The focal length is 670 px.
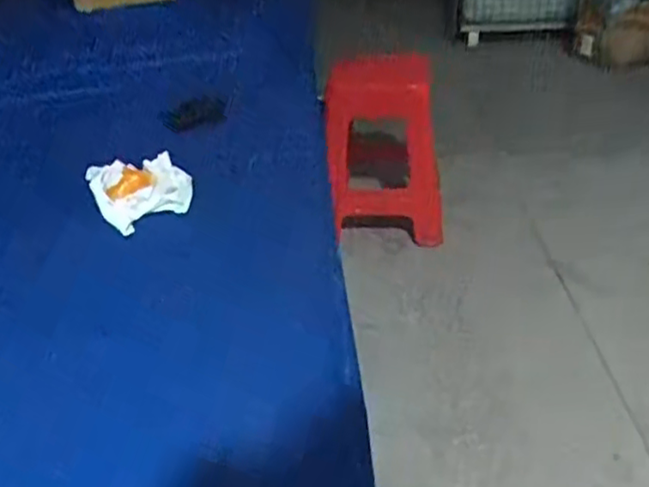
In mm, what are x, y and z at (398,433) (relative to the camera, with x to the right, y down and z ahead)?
(155, 397, 1407)

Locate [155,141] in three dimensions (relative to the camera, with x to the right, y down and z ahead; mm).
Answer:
(-221, -135, 885)

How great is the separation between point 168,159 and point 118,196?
95 millimetres

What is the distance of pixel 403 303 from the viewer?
6.434 ft

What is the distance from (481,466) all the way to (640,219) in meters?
0.615

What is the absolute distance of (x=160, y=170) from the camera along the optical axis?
0.927 m

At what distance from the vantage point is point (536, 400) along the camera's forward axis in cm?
147.5

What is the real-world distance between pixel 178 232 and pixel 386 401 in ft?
2.358

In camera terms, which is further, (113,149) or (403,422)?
(403,422)

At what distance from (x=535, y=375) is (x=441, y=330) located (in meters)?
0.441

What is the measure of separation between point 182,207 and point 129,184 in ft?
0.241

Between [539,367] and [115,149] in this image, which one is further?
[539,367]

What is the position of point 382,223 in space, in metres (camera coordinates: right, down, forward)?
(0.163, -0.057, 1.892)

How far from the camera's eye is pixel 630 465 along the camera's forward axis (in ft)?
4.429

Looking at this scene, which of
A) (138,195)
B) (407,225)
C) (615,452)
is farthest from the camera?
(407,225)

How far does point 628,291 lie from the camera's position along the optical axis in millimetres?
1606

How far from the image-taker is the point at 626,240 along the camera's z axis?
150.4 centimetres

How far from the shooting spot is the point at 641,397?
1.472 metres

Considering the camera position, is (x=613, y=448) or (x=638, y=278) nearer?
(x=613, y=448)

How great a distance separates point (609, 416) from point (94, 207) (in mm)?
1143

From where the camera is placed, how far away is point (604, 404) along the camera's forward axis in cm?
144.6

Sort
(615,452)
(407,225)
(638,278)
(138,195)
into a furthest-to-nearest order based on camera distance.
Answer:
(407,225), (638,278), (615,452), (138,195)

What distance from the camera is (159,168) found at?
932 millimetres
